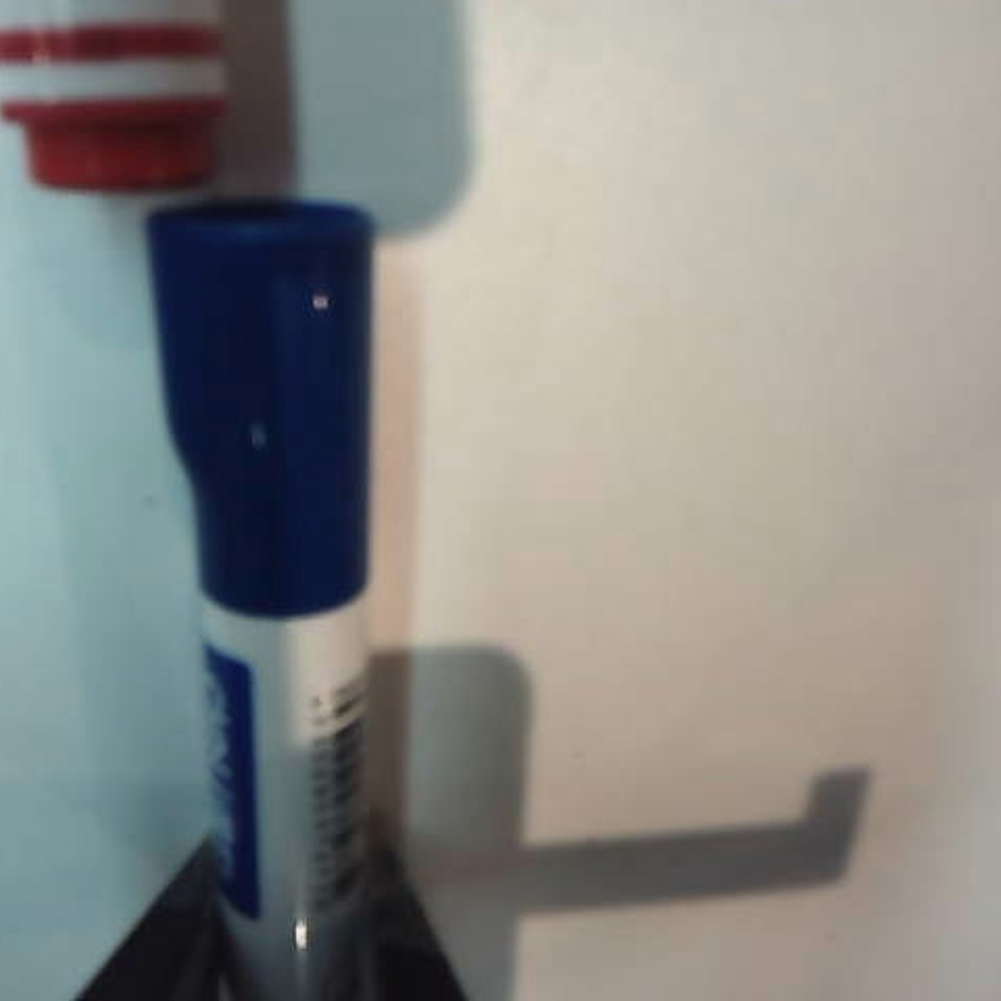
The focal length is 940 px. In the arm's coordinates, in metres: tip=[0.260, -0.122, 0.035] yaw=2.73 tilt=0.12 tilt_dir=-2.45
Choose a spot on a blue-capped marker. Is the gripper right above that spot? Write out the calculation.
Blue-capped marker: pixel (265, 441)
Spot straight below the gripper: (294, 882)
Offset right in the picture: about -0.002 m
Offset up in the picture: about 0.049 m
Picture right, in the arm's axes = (cos(yaw), sin(yaw)) = (cos(2.73), sin(2.73)) = (-0.916, 0.400)
Picture up, in the arm's axes = (-sin(yaw), cos(yaw)) = (-0.400, -0.916)
Move = offset right * picture right + offset up * picture up = -0.002 * (-0.916, 0.400) + 0.049 * (-0.400, -0.916) = (-0.018, -0.046) m
Goal = tip + move = (0.260, -0.122) + (-0.018, -0.046) = (0.242, -0.168) m
Distance to move = sqrt((-0.018)^2 + (-0.046)^2) = 0.049 m
Lined up (within 0.02 m)? 0.049 >= 0.02, so no
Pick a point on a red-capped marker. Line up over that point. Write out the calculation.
Red-capped marker: pixel (109, 105)
Spot straight below the gripper: (294, 882)
Offset right in the picture: about -0.011 m
Offset up in the picture: about 0.072 m
Picture right, in the arm's axes = (cos(yaw), sin(yaw)) = (cos(2.73), sin(2.73)) = (-0.916, 0.400)
Picture up, in the arm's axes = (-sin(yaw), cos(yaw)) = (-0.400, -0.916)
Move = offset right * picture right + offset up * picture up = -0.011 * (-0.916, 0.400) + 0.072 * (-0.400, -0.916) = (-0.019, -0.070) m
Goal = tip + move = (0.260, -0.122) + (-0.019, -0.070) = (0.241, -0.192) m
Distance to move = sqrt((-0.019)^2 + (-0.070)^2) = 0.073 m
Lined up to begin with (within 0.02 m)? 0.073 >= 0.02, so no
